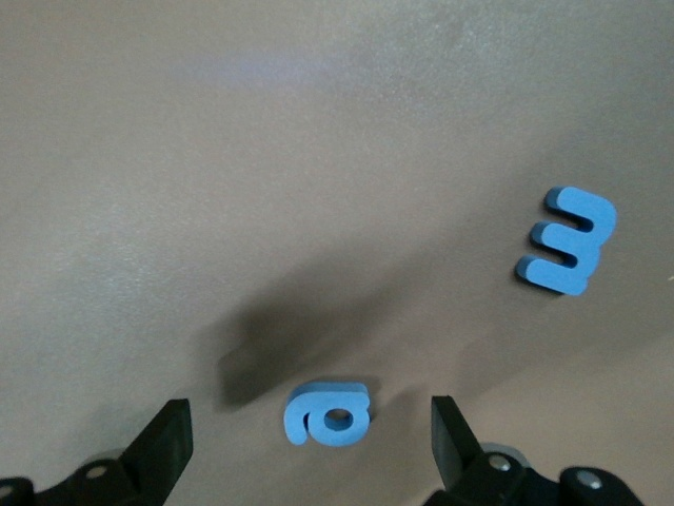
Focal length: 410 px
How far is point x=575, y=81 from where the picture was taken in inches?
5.6

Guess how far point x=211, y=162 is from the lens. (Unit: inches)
5.7

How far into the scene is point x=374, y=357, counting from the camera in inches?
6.3

